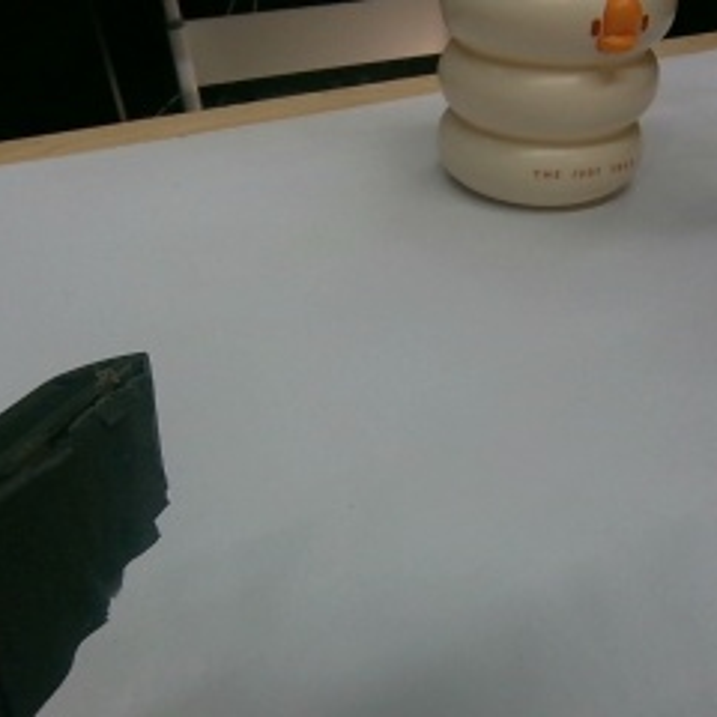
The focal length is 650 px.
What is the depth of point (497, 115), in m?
0.29
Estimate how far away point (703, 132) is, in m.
0.39
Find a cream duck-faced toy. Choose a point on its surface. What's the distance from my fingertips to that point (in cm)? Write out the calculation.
Where the fingertips would meet: at (470, 401), depth ~ 11.4 cm
Cream duck-faced toy: at (548, 61), depth ~ 26.6 cm
Forward = object depth - fingertip depth = 26.6 - 11.4 = 15.2 cm
Right of the fingertips ~ 4.5 cm
Down from the fingertips ~ -13.0 cm
Straight-line distance = sqrt(forward**2 + right**2 + down**2) = sqrt(15.2**2 + 4.5**2 + (-13.0)**2) = 20.5 cm
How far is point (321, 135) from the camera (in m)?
0.38
